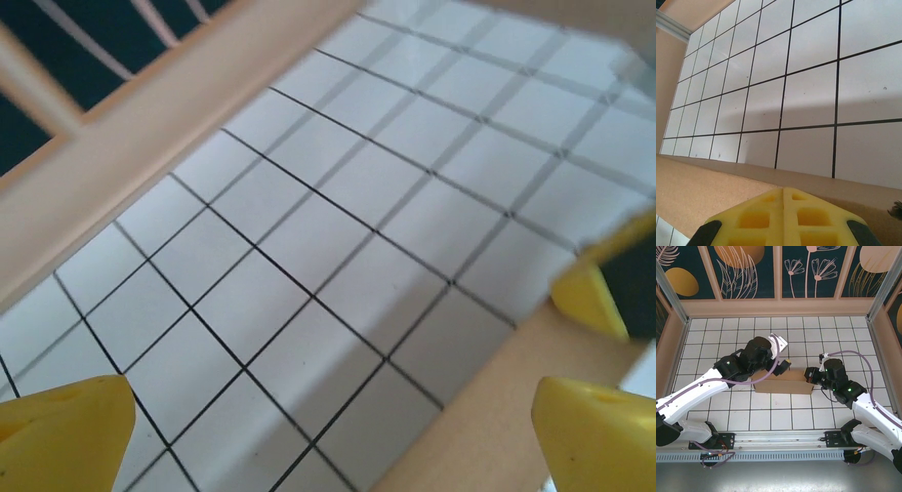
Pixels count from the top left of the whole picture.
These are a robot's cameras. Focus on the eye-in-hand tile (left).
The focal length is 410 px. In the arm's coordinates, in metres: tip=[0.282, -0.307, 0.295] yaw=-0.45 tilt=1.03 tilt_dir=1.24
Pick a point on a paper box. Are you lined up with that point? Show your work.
Paper box: at (492, 410)
Where the gripper would land if lowered vertically: (395, 472)
Offset right in the picture: about 0.056 m
Offset up in the picture: about 0.017 m
Picture right, in the arm's axes = (cos(yaw), sin(yaw)) = (cos(-0.45), sin(-0.45)) = (0.900, -0.435)
Picture up, in the arm's axes = (-sin(yaw), cos(yaw)) = (0.435, 0.900)
Move = offset right * picture right + offset up * picture up = 0.056 * (0.900, -0.435) + 0.017 * (0.435, 0.900) = (0.058, -0.009) m
Goal = tip + move = (0.282, -0.307) + (0.058, -0.009) = (0.340, -0.316) m
Length of the move = sqrt(0.058^2 + (-0.009)^2) = 0.059 m
Lined up (within 0.02 m)? 0.059 >= 0.02, so no
